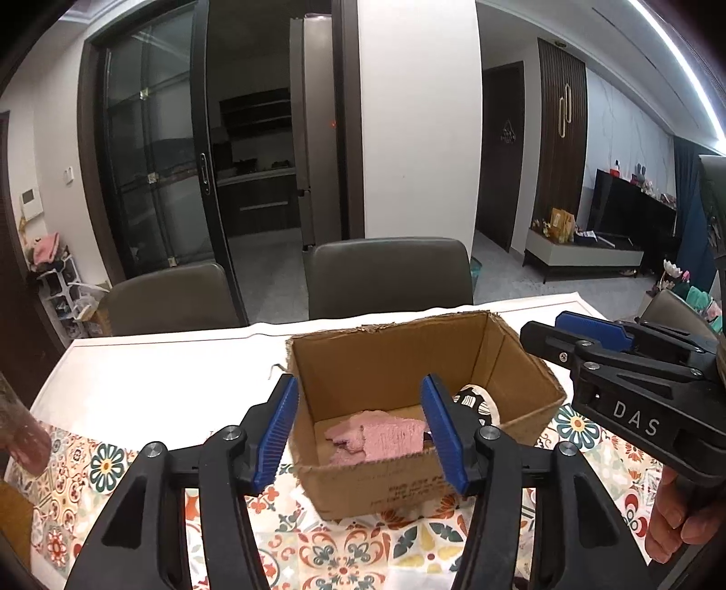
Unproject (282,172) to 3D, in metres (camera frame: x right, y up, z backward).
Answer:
(-0.850, 1.506, -2.748)

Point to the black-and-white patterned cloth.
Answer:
(474, 401)

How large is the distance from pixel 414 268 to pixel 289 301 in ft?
4.924

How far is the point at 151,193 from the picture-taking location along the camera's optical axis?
3.580 ft

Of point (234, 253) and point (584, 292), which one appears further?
point (234, 253)

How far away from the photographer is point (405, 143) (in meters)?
1.076

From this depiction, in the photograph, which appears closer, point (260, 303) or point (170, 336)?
point (170, 336)

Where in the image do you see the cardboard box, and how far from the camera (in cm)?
(363, 363), 30.2 cm

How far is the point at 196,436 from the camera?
319mm

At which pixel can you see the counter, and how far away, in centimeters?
[150, 376], 40.7 centimeters

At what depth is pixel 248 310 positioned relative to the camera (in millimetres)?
1881

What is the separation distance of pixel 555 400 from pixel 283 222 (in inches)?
129.12

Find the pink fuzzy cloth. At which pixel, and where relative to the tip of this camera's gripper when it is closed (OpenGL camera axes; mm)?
[376, 435], offset (19, -110, -165)

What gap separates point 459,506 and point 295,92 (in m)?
1.622

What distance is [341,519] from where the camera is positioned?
240 millimetres

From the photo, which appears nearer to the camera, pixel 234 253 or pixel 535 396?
pixel 535 396

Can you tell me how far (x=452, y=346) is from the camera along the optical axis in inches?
12.34

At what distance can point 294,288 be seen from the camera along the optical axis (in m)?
2.119

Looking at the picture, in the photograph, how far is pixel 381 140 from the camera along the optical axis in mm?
1059

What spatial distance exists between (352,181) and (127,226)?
133.1 cm

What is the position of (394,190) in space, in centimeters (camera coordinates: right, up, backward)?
(16.0, 54.5, -119.9)
